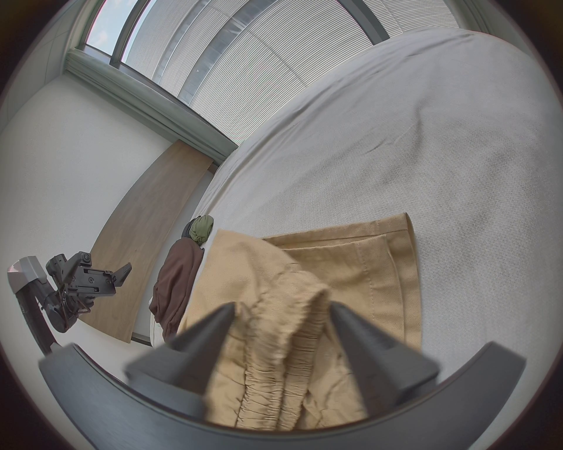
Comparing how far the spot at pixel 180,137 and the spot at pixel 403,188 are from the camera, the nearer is the spot at pixel 403,188.
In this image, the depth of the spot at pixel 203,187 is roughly 1.17 metres.
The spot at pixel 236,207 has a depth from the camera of 0.38 metres.
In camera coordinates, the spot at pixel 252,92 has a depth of 0.88 metres.
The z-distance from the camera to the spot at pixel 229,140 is 1.16 metres.
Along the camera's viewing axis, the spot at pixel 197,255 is 0.41 metres out.
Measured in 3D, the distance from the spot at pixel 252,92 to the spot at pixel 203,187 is 0.84 metres.
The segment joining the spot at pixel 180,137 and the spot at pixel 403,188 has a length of 1.55 metres.
